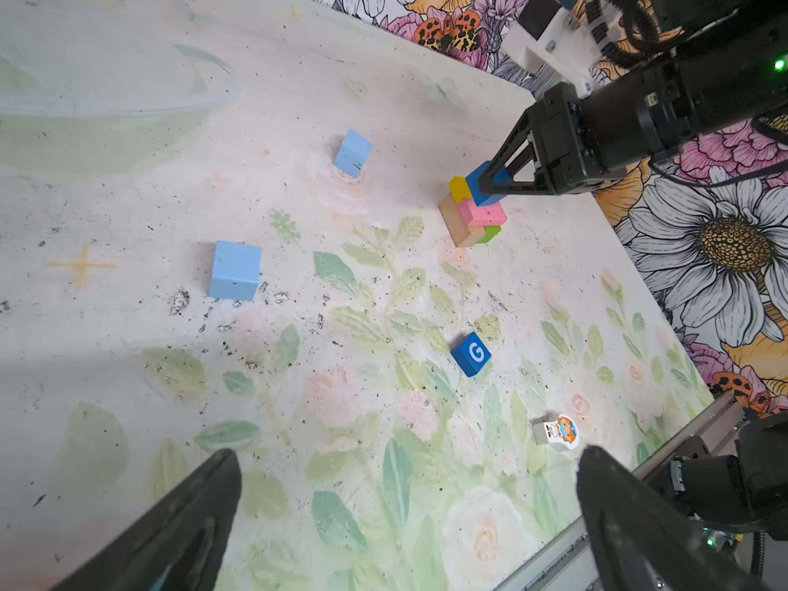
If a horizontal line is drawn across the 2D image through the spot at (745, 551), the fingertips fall above it.
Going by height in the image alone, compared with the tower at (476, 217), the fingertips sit lower.
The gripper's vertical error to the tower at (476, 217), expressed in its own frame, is 41 mm down.
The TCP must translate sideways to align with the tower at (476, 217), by 79 mm right.
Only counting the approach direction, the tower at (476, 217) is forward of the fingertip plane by 324 mm.
